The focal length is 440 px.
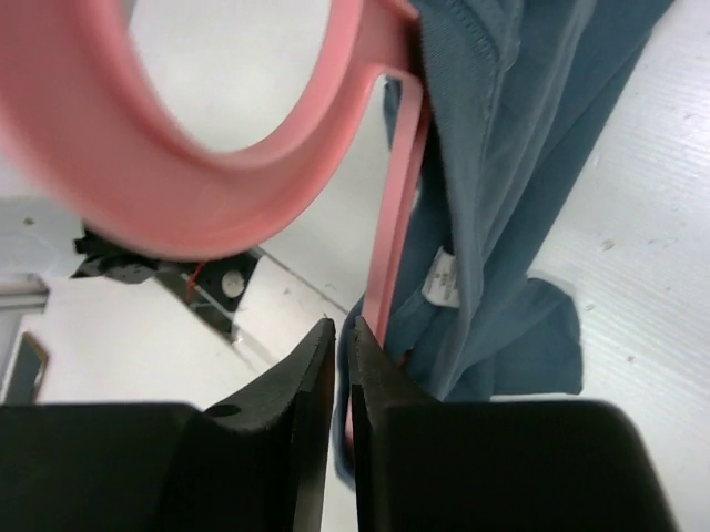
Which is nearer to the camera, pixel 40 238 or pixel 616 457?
pixel 616 457

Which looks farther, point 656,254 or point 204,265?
point 204,265

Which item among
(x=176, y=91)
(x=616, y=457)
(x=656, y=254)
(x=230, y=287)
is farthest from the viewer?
(x=176, y=91)

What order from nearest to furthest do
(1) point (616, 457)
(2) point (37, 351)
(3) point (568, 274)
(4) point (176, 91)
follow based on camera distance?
(1) point (616, 457) → (3) point (568, 274) → (4) point (176, 91) → (2) point (37, 351)

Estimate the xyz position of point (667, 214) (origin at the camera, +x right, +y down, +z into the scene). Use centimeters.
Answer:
(21.0, -3.7, 29.4)

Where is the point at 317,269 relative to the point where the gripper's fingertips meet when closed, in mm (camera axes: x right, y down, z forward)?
(-34, -19, 289)

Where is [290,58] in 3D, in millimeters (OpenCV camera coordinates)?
(-69, -218, 450)

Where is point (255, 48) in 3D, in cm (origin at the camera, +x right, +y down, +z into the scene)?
(-11.0, -24.1, 47.3)

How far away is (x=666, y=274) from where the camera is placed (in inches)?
11.60

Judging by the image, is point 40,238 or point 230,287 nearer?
point 40,238

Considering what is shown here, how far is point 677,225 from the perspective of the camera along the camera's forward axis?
0.291m

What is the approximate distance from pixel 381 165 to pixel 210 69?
26.1cm

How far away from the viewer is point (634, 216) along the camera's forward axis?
0.996 feet

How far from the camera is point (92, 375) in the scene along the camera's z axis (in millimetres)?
644

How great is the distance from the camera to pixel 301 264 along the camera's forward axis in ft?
1.471

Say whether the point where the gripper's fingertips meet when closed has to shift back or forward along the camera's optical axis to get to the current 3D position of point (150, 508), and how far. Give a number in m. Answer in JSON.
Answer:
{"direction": "back", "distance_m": 0.109}

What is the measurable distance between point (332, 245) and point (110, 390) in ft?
1.412

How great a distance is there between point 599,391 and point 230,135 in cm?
43.8

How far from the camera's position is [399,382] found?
0.094m

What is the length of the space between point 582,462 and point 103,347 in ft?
2.347

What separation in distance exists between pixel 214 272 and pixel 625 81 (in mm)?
424

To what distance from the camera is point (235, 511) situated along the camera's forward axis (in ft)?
0.197

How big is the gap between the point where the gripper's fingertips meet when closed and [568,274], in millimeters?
240

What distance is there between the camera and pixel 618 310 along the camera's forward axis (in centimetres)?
30.9

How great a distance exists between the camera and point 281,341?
462mm

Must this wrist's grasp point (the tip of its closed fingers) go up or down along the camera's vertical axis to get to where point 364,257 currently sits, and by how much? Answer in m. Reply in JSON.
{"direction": "up", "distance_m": 0.030}

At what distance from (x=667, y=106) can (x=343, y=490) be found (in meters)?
0.418
